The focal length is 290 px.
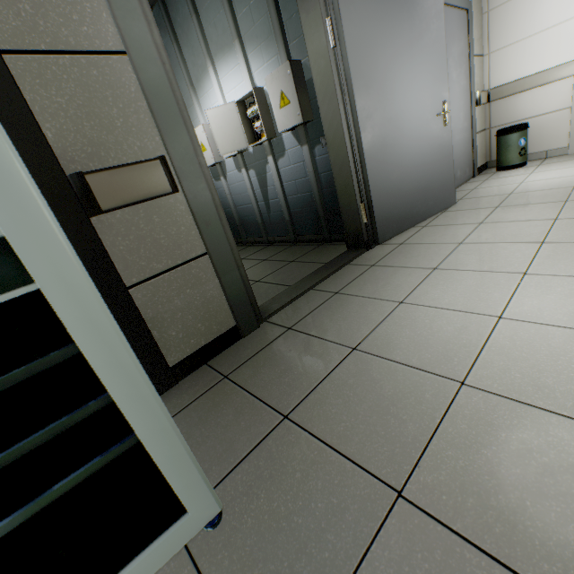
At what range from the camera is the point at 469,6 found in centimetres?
370

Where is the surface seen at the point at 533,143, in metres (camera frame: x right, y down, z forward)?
(3.68, -2.14, 4.29)

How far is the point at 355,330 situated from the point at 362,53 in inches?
85.7

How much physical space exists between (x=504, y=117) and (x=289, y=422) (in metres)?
5.58

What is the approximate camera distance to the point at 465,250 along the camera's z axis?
7.08ft

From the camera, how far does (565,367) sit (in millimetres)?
1040

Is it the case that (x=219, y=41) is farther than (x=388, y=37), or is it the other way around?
(x=219, y=41)

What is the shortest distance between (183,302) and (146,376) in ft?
3.12

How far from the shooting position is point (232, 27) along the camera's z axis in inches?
117

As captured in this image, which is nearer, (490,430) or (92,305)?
(92,305)

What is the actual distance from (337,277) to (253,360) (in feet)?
3.55

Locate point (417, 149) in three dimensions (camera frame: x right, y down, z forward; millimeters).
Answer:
(1261, -1330, 2773)

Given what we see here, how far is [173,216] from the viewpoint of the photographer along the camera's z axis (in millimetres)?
1556

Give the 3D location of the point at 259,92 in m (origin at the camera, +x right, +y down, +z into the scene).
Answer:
(-0.29, -2.08, 3.08)

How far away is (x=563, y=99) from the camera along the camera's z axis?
388 cm

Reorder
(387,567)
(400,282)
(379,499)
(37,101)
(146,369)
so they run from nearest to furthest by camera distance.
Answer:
(387,567) < (379,499) < (37,101) < (146,369) < (400,282)

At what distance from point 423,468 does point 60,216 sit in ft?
5.43

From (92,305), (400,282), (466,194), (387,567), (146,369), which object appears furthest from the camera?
(466,194)

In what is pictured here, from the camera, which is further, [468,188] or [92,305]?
[468,188]

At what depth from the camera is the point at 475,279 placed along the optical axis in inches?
69.0

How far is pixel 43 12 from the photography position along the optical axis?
3.76 ft

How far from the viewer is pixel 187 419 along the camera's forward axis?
135cm

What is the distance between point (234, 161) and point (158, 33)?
268 cm
